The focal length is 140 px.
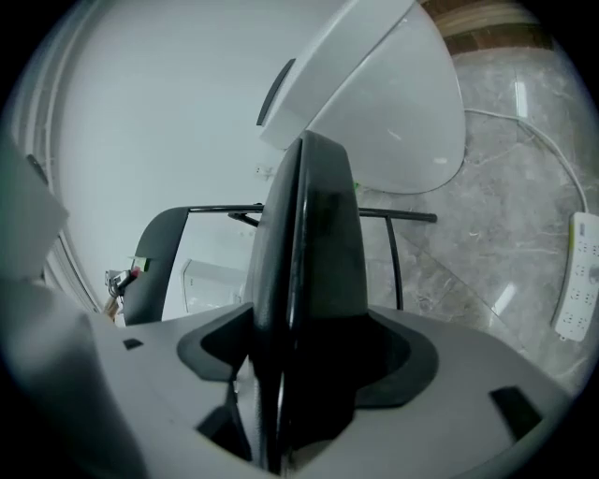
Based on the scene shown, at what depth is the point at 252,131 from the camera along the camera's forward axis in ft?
2.117

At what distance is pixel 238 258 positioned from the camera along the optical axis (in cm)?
100.3

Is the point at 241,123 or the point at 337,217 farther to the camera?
the point at 241,123

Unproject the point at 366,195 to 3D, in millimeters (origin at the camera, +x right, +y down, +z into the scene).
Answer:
(326, -199, 648)

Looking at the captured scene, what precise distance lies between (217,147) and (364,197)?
83.1 centimetres

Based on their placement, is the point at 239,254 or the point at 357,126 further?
the point at 239,254

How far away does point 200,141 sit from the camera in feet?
1.958

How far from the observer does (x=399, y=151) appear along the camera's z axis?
23.1 centimetres

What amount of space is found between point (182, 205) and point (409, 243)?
117.1 cm

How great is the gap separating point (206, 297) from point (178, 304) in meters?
0.877

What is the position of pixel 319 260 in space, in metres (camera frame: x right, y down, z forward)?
(0.012, 0.015, 0.084)

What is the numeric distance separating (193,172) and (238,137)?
12.98 inches

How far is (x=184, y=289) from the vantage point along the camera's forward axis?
611 mm

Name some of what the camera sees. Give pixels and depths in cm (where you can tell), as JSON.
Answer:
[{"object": "seat", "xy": [314, 233], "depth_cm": 8.9}, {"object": "white power strip", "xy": [573, 277]}]

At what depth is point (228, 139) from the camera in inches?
25.05

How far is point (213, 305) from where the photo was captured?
702 millimetres

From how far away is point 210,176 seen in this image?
0.700 m
